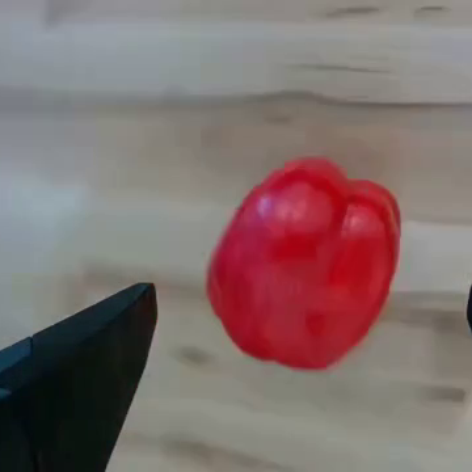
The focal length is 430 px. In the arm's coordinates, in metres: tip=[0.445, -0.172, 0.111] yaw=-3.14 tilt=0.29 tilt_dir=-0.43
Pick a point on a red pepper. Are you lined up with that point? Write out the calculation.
Red pepper: at (303, 262)
Going straight down, the gripper lands at: (348, 253)
Gap right in the image: about -0.016 m
Gap up in the image: about -0.003 m
Image right, in the arm's axes = (cos(yaw), sin(yaw)) = (cos(-3.14), sin(-3.14)) = (-1.000, -0.002)
Image up, in the arm's axes = (-sin(yaw), cos(yaw)) = (0.002, -1.000)
Move = gap right * image right + gap up * image up = -0.016 * (-1.000, -0.002) + (-0.003) * (0.002, -1.000) = (0.016, 0.003) m
Target = tip + move = (0.445, -0.172) + (0.016, 0.003) = (0.461, -0.169) m
Length of the move = sqrt(0.016^2 + 0.003^2) = 0.016 m
Lined up (within 0.02 m)? 0.016 < 0.02, so yes
